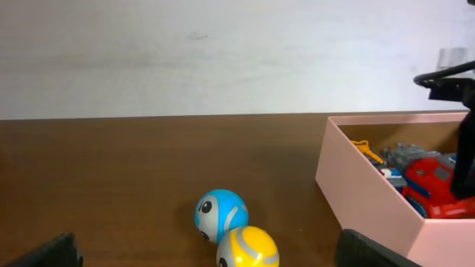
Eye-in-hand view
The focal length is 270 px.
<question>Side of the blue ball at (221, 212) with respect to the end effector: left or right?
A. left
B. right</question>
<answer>B.</answer>
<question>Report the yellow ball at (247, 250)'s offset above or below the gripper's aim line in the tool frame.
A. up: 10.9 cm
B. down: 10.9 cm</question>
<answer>B.</answer>
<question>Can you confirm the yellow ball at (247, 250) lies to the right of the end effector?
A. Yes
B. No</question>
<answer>A.</answer>
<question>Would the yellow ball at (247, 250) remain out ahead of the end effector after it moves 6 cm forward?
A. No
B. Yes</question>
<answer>B.</answer>
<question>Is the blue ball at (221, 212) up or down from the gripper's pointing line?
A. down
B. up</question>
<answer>A.</answer>
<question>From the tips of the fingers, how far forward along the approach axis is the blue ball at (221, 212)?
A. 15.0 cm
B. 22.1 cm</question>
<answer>A.</answer>
